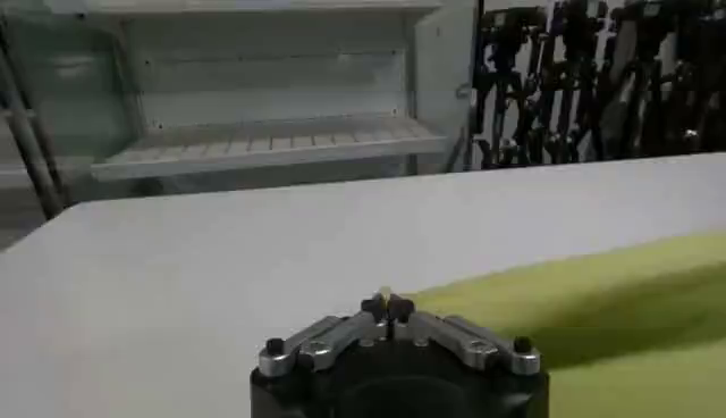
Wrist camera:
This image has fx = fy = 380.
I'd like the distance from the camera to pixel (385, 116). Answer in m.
1.313 meters.

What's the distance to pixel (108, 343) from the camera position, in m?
0.264 meters.

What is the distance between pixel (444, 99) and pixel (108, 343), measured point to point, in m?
0.976 meters.

